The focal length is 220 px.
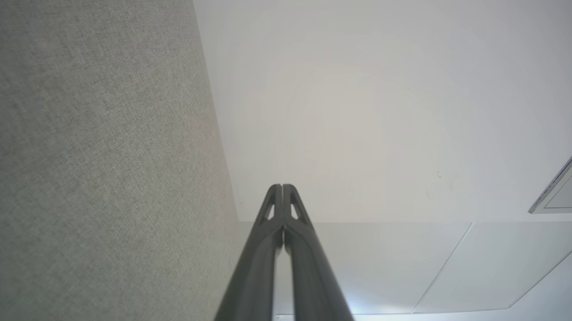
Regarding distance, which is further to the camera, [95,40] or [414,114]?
[414,114]

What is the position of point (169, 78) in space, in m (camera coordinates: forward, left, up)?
(0.247, 0.135, 0.107)

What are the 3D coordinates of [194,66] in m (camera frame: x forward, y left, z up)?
(0.318, 0.137, 0.155)

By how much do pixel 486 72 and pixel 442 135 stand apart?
0.16 m

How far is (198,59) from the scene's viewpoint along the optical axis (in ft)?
1.10

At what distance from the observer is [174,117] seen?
257mm

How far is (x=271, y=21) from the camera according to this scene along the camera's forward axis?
0.41 m

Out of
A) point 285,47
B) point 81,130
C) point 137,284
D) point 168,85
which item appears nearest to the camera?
point 81,130

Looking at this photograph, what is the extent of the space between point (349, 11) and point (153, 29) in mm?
356

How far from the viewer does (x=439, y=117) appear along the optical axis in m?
0.49

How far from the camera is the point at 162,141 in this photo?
0.23 meters

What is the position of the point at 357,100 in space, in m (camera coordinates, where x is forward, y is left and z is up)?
(0.481, -0.158, 0.155)

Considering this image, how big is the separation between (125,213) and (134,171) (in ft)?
0.12

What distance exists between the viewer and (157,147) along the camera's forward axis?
21.8cm

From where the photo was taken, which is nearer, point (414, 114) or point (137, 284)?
point (137, 284)

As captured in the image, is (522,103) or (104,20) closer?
(104,20)

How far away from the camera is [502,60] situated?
1.425ft

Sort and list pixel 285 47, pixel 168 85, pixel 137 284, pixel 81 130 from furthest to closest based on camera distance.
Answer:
pixel 285 47
pixel 168 85
pixel 137 284
pixel 81 130

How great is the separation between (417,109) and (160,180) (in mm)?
520

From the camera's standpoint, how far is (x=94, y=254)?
14.5 centimetres

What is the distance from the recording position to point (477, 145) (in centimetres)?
52.4

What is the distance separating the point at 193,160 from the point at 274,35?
300mm

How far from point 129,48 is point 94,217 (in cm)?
14.2
